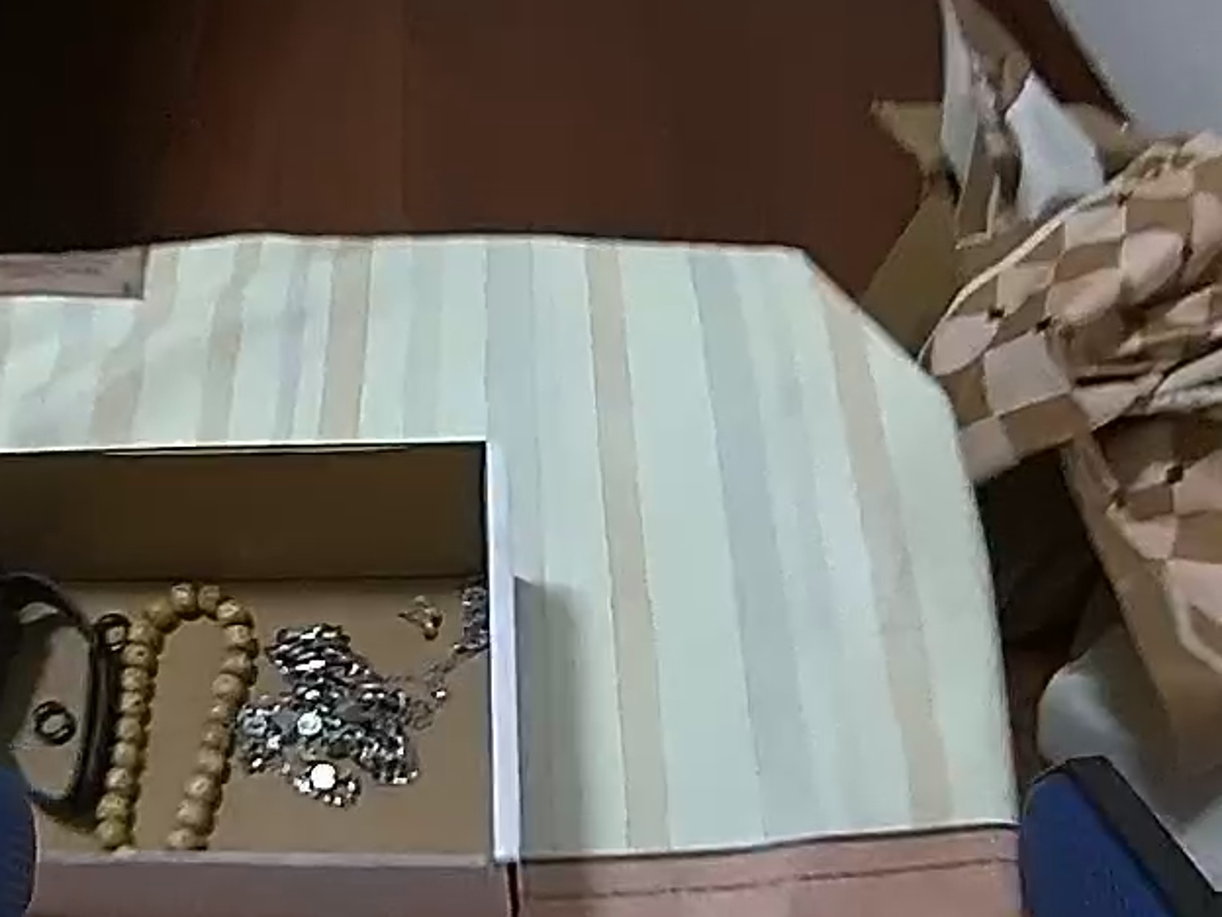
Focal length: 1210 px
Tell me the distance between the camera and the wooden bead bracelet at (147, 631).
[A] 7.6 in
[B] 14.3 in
[B]
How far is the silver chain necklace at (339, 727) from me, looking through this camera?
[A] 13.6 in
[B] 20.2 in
[A]
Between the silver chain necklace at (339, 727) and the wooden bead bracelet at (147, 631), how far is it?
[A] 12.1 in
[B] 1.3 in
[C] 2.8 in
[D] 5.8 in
[C]
